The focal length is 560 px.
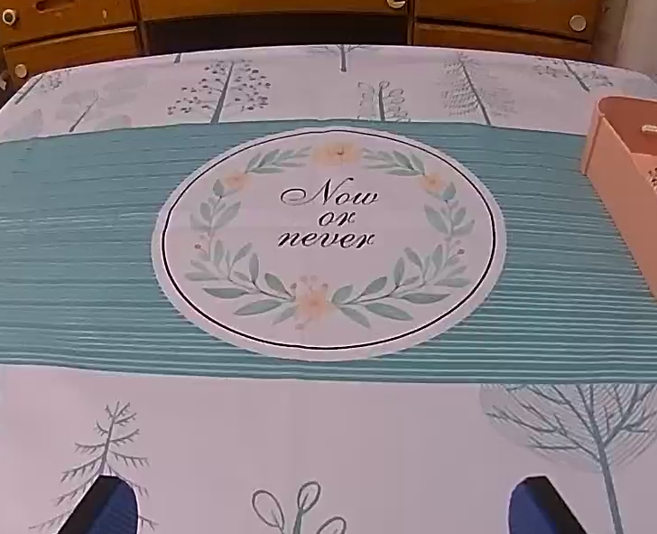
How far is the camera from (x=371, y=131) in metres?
0.399

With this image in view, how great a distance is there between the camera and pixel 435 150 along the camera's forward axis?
380mm

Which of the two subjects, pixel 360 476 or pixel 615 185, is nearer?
pixel 360 476

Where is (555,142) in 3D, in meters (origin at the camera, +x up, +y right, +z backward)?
(0.098, 0.171, -0.391)

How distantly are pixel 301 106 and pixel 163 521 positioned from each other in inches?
12.94

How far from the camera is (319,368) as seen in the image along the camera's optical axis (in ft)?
0.824

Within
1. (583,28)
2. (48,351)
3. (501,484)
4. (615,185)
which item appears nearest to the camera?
(501,484)

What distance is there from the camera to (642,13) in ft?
2.321

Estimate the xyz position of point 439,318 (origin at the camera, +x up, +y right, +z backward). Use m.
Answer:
(-0.025, 0.055, -0.270)

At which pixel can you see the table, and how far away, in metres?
[339,443], 0.223 metres

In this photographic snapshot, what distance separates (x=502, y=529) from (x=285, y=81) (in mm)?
395

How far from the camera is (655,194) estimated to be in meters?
0.267

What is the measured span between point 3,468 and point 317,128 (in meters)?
0.306

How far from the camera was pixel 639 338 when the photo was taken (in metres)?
0.257

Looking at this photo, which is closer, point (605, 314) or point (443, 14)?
point (605, 314)

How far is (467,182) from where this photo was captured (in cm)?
35.2

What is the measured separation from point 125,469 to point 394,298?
15.4 centimetres

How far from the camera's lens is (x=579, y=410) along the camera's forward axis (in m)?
0.228
